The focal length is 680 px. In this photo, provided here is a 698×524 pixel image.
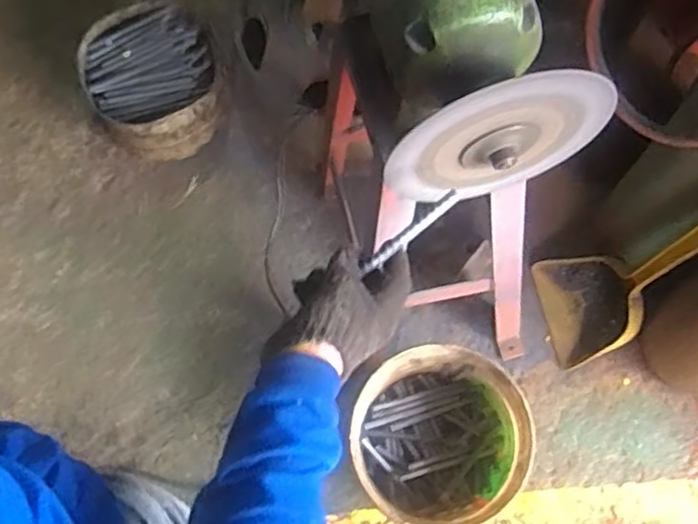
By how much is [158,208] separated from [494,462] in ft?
2.898

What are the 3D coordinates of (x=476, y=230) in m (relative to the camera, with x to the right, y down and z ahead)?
(0.252, -0.061, 1.315)

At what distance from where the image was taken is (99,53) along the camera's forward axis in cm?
145.5

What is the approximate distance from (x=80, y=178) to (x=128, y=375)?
463 mm

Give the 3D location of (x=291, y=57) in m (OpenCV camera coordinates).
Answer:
(-0.113, -0.408, 1.360)

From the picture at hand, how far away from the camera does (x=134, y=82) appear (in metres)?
1.461

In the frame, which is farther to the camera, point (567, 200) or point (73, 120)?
point (73, 120)

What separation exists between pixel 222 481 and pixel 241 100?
1.148m

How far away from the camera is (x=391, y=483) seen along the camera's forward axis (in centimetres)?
116.3

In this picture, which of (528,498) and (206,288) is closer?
(528,498)

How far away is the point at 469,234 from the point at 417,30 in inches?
28.99

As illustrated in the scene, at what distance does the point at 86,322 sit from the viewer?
4.733ft

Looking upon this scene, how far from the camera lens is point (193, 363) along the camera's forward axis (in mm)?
1432

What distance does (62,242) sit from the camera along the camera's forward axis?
1483 millimetres

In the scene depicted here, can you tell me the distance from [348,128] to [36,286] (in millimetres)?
758

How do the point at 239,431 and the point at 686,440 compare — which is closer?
the point at 239,431

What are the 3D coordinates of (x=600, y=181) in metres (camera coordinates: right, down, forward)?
(0.513, -0.164, 1.350)

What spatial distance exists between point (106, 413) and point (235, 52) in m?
0.791

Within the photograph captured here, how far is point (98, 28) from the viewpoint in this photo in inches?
56.73

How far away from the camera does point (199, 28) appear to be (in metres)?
1.470

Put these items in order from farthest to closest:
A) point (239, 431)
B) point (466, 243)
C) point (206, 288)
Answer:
point (206, 288), point (466, 243), point (239, 431)

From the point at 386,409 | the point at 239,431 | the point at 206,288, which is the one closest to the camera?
the point at 239,431

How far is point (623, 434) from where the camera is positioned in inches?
53.25
